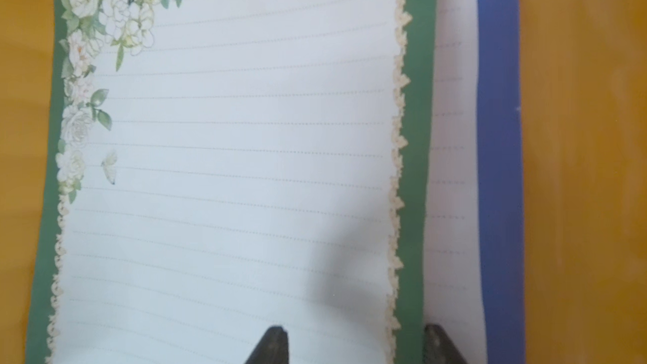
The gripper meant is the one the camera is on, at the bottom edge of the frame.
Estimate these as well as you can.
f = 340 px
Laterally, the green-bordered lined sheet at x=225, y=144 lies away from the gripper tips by 4.3cm left.
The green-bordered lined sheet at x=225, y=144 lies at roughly 12.0cm from the camera.
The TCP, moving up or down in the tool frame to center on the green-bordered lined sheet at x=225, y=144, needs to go 3.8cm up.
